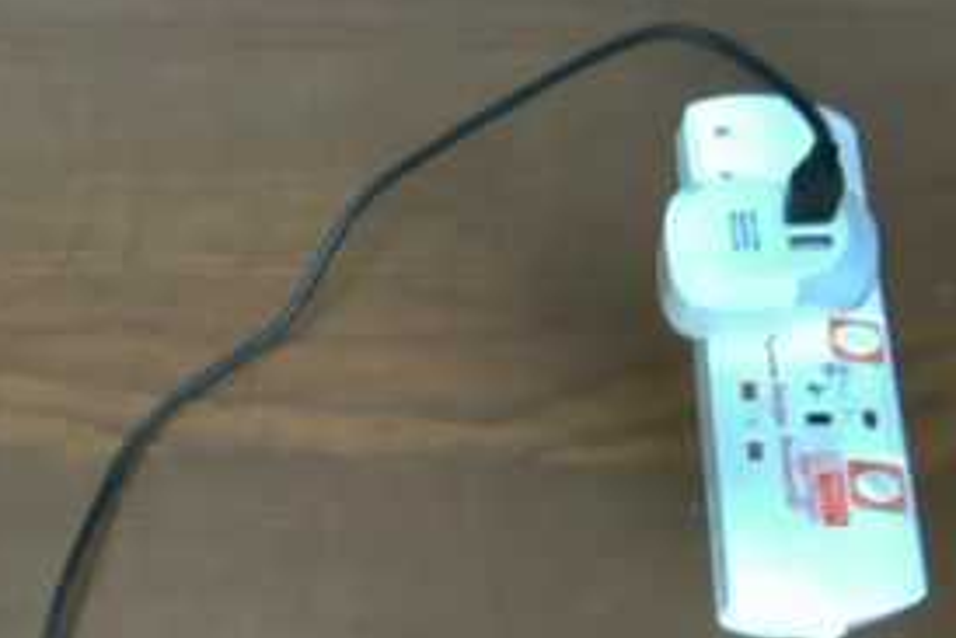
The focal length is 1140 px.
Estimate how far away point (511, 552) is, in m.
0.408
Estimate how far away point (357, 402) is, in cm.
43.6
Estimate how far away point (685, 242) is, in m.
0.384
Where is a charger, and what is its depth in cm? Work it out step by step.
Location: (776, 308)
Edge pixels: (717, 584), (924, 554)
Size in the image = sqrt((924 - 717)^2 + (584 - 554)^2) = 209 px
Physical size: about 6.7 cm
Distance from the camera = focal length * physical size / size in the image = 1140 * 6.7 / 209 = 36.5 cm
